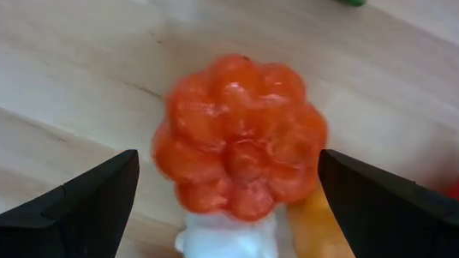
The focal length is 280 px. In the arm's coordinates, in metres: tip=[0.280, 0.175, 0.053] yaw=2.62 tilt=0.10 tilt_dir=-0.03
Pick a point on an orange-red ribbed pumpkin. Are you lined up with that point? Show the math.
Orange-red ribbed pumpkin: at (238, 137)
Going straight down, the gripper lands at: (236, 157)
Gap right in the image ~ 0.001 m
Gap up in the image ~ 0.008 m
Image right, in the arm's axes = (cos(yaw), sin(yaw)) = (cos(2.62), sin(2.62)) = (-0.867, 0.498)
Image up, in the arm's axes = (-sin(yaw), cos(yaw)) = (-0.498, -0.867)
Move = gap right * image right + gap up * image up = 0.001 * (-0.867, 0.498) + 0.008 * (-0.498, -0.867) = (-0.005, -0.006) m
New position = tip + move = (0.280, 0.175) + (-0.005, -0.006) = (0.275, 0.169) m
Length of the move = sqrt((-0.005)**2 + (-0.006)**2) = 0.008 m
Lined up (within 0.02 m)? 0.008 < 0.02, so yes
